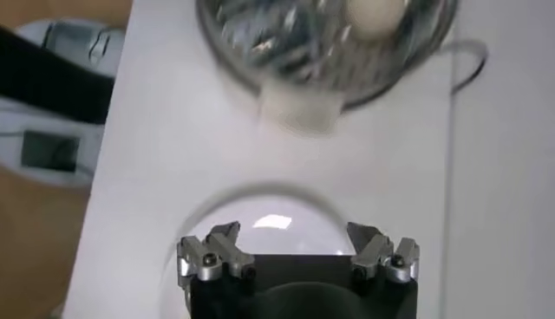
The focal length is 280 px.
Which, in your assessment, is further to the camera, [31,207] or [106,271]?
[31,207]

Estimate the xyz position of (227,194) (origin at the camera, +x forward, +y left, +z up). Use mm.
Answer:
(454, 85, -54)

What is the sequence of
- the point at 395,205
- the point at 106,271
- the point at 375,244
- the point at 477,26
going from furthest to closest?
the point at 477,26 > the point at 395,205 > the point at 106,271 > the point at 375,244

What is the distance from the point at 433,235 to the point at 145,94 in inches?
21.12

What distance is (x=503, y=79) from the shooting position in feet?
1.74

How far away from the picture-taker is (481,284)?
472 millimetres

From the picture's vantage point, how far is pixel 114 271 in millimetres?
423

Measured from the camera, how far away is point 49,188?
3.496ft

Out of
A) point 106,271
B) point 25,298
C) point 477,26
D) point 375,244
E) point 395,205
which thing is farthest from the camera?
point 25,298

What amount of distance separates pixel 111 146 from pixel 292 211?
0.997 ft

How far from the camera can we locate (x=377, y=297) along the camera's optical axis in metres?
0.13

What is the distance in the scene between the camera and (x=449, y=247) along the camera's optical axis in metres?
0.48

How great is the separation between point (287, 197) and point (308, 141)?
0.10m

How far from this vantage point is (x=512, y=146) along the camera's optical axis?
0.51m

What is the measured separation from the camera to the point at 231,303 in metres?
0.13

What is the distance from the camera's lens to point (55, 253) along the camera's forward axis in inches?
41.21

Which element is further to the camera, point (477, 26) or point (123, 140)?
point (477, 26)

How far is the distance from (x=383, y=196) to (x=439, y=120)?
175 millimetres

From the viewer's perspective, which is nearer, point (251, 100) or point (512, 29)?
point (251, 100)

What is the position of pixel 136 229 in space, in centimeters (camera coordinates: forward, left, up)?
(43.3, 22.1, -10.5)

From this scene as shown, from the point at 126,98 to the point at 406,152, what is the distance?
47.8 cm

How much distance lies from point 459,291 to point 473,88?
358 mm

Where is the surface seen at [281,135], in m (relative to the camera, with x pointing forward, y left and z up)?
(0.473, -0.001, 0.042)
